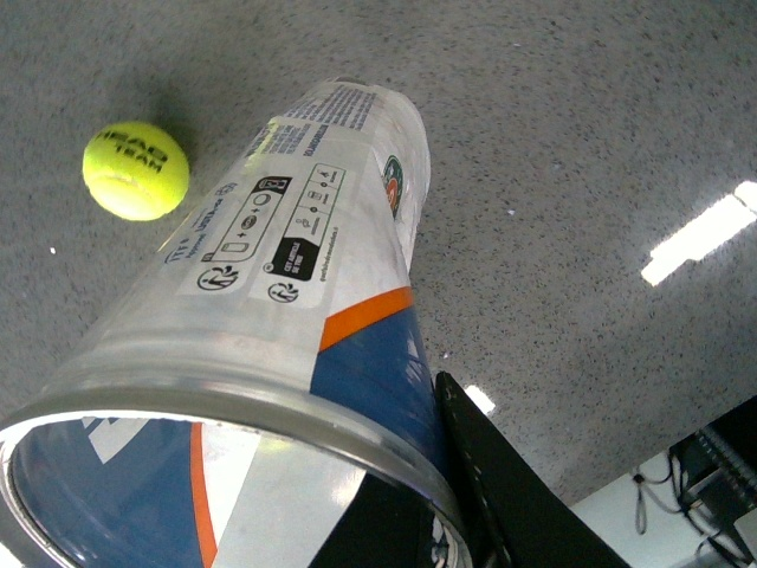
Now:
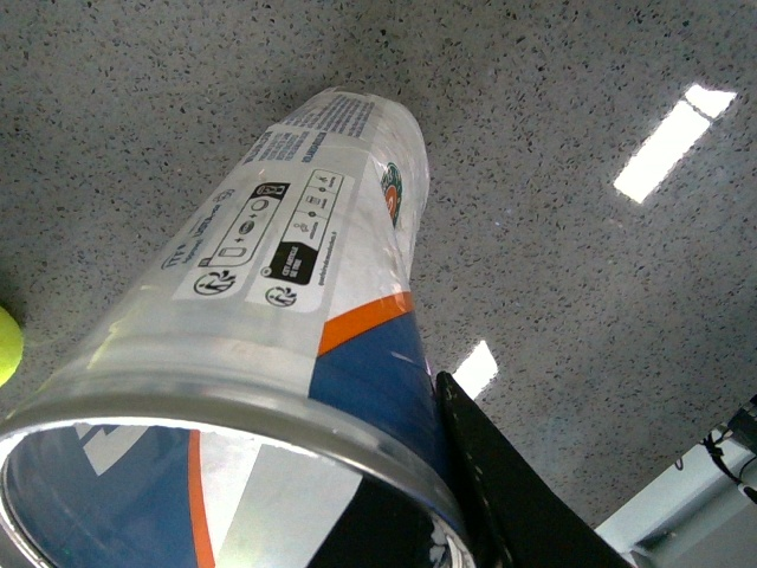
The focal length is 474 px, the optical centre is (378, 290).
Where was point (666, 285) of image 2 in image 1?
[692, 279]
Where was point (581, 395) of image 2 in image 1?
[607, 361]
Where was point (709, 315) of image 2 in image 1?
[720, 312]
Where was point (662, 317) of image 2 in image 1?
[685, 306]
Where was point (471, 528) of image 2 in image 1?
on the gripper
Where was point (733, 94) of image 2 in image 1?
out of view
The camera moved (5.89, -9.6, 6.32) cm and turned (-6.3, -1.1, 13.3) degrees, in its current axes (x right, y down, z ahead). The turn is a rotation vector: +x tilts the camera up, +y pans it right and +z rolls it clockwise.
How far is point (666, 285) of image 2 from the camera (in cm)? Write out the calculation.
Match in image 1: (692, 279)
Lens distortion: small
Without the rotation = (692, 279) rotated by (6.3, 1.1, -13.3) degrees = (693, 151)
Parallax in y = 151 - 285 = -134 px
Pixels from centre = 151 - 290 = -139 px
Depth = (focal length × move down - pixels from centre × move ahead) / parallax = (474 × (-9.6) - (-139) × 6.32) / (-134) = (-4550.4 - (-878.48)) / (-134) = -3671.92 / (-134) = 27.4 cm
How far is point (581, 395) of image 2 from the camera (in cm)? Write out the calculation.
Match in image 1: (607, 361)
Lens distortion: small
Without the rotation = (607, 361) rotated by (6.3, 1.1, -13.3) degrees = (622, 254)
Parallax in y = 254 - 395 = -141 px
Pixels from centre = 254 - 290 = -36 px
Depth = (focal length × move down - pixels from centre × move ahead) / parallax = (474 × (-9.6) - (-36) × 6.32) / (-141) = (-4550.4 - (-227.52)) / (-141) = -4322.88 / (-141) = 30.7 cm
